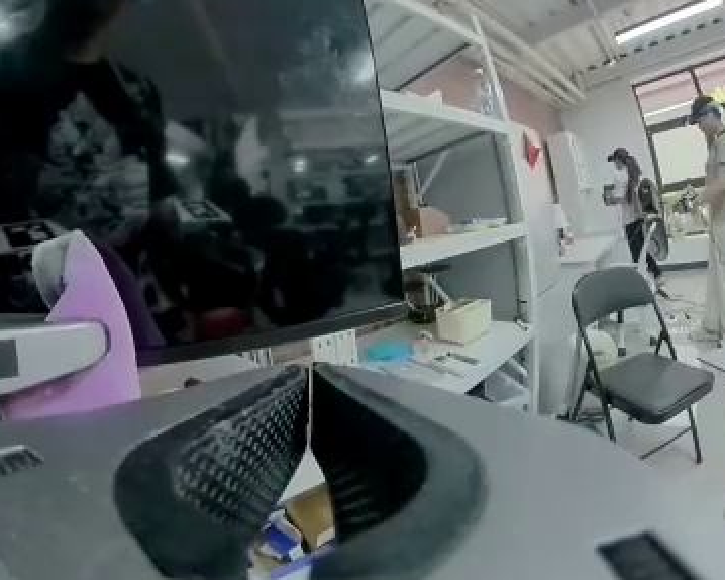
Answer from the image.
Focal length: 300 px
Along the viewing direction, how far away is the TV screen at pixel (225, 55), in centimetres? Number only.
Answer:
16.5
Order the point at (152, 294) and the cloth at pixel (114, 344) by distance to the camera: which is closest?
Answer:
cloth at pixel (114, 344)
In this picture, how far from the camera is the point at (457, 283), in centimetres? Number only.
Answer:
163.6
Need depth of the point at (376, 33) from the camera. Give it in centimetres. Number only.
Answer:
93.8
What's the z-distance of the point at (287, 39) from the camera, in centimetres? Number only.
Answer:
18.3
